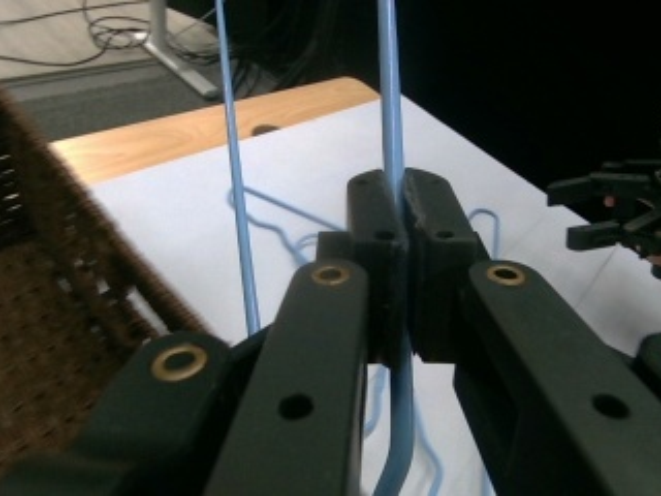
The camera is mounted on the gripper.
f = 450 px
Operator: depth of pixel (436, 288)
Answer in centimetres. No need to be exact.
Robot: 9 centimetres.
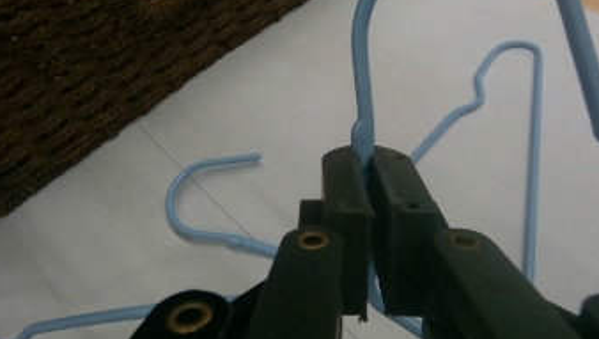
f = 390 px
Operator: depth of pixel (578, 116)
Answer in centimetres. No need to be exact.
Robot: 23 centimetres.
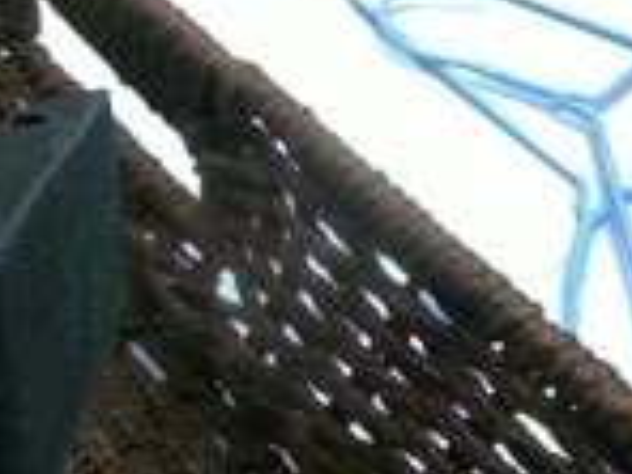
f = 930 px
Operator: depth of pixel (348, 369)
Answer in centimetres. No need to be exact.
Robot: 20 centimetres.
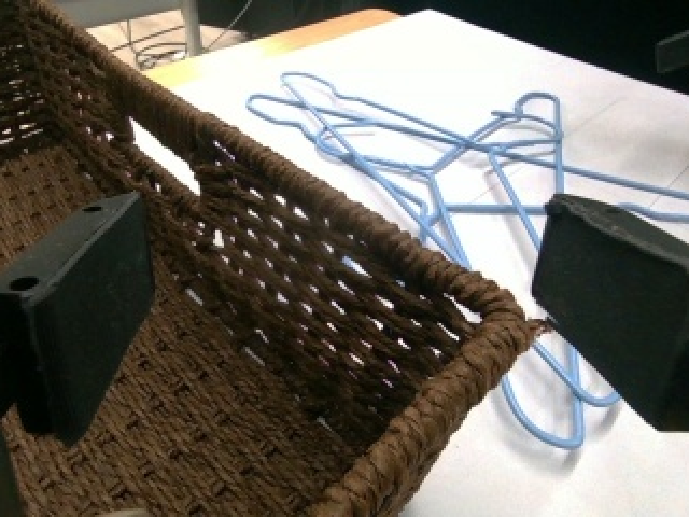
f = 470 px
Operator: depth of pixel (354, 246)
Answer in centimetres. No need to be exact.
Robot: 15 centimetres.
